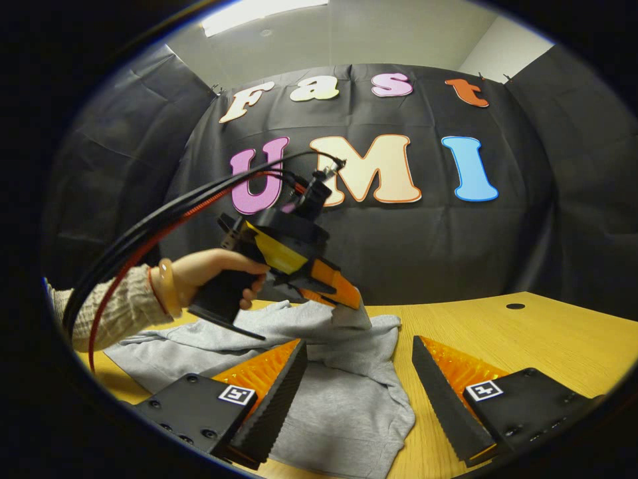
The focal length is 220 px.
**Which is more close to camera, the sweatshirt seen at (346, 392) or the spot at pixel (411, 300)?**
the sweatshirt seen at (346, 392)

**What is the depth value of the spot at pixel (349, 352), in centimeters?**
~28.2 cm

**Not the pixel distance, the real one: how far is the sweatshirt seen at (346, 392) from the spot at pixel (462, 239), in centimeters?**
~59.6 cm

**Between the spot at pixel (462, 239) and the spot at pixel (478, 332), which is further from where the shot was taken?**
the spot at pixel (462, 239)

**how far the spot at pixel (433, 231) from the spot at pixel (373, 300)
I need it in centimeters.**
~31.0 cm

